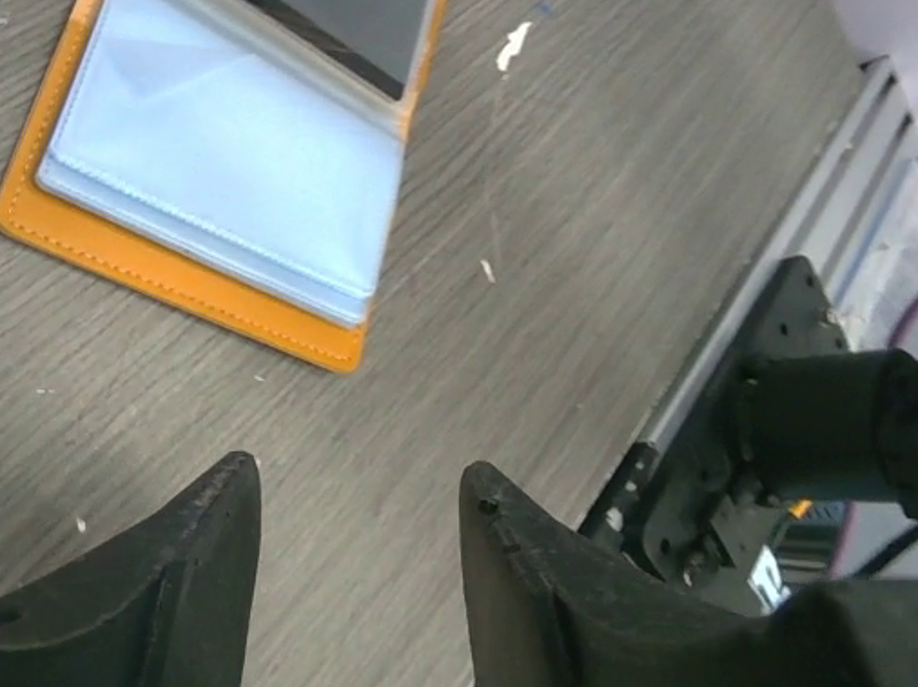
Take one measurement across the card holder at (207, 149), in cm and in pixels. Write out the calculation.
Real size: about 9.3 cm
Opposite edges: (81, 61), (393, 203)
Size in the image = sqrt((393 - 81)^2 + (203 - 61)^2) = 343 px
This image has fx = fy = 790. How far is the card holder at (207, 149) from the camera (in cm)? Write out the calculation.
Depth = focal length * real size / size in the image = 790 * 9.3 / 343 = 21.4 cm
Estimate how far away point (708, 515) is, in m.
0.318
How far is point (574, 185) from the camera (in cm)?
30.6
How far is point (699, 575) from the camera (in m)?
0.314
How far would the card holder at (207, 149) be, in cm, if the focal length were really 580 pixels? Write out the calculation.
Depth = focal length * real size / size in the image = 580 * 9.3 / 343 = 15.7 cm
